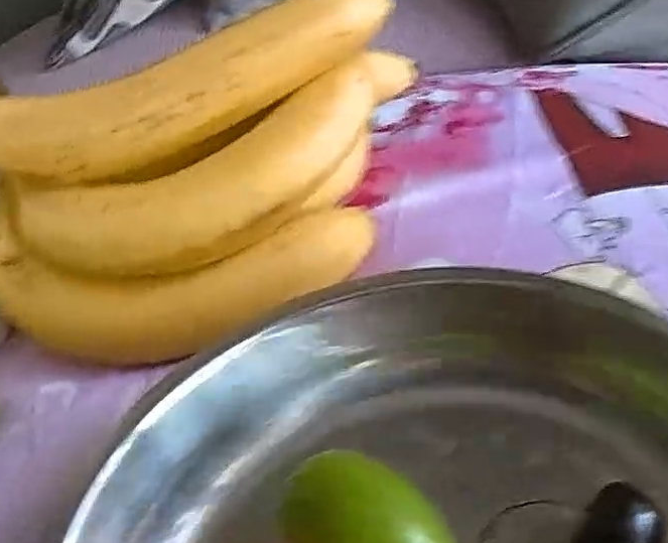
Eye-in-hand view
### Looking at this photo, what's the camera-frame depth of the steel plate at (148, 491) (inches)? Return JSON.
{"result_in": 7.0}

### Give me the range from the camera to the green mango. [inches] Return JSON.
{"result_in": 5.6}

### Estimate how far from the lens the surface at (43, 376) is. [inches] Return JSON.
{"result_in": 9.8}

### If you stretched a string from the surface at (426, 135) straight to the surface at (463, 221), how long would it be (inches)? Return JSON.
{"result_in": 3.2}

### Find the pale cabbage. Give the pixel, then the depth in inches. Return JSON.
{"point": null, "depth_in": null}

